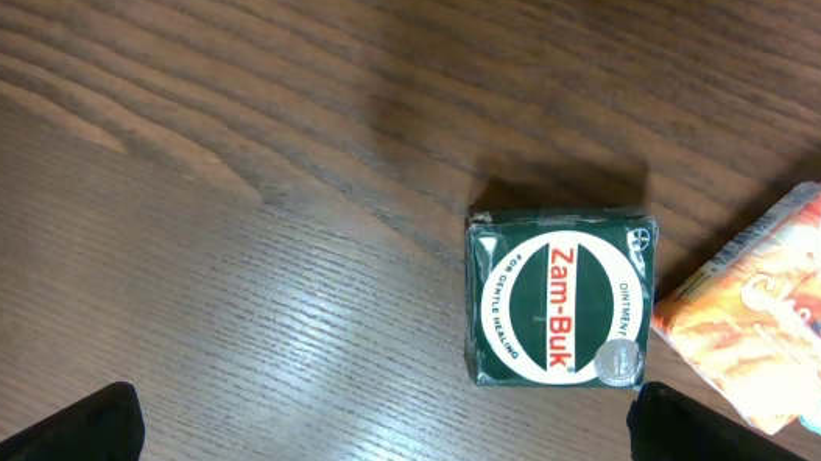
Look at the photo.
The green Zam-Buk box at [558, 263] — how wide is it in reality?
2.4 in
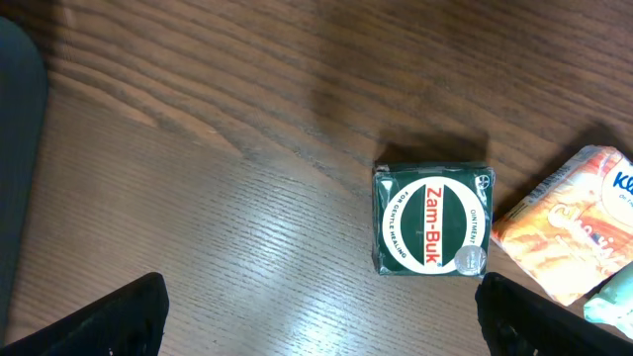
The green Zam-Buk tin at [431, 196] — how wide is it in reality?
2.4 in
